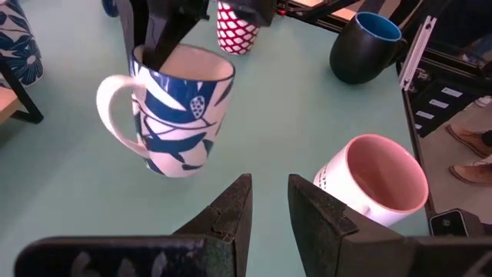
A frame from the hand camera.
Printing this photo line by line beginning at the top, would the pink-lined white mug at pixel 373,185 start printing later than the blue-and-white leaf-patterned mug at pixel 178,108? yes
If this shot were printed on clear film and looked at from the back, would the pink-lined white mug at pixel 373,185 appear on the right or left of the blue-and-white leaf-patterned mug at pixel 178,108? left
Assuming they are the same real size, which would fill less of this camera's frame, the blue-and-white leaf-patterned mug at pixel 178,108 or the pink-lined white mug at pixel 373,185? the pink-lined white mug
If only the left half of the picture were blacked out, would the pink-lined white mug at pixel 373,185 be mostly blacked out too? no
Considering only the pink-lined white mug at pixel 373,185 and the blue-and-white leaf-patterned mug at pixel 178,108, is the pink-lined white mug at pixel 373,185 in the background or the foreground? the background
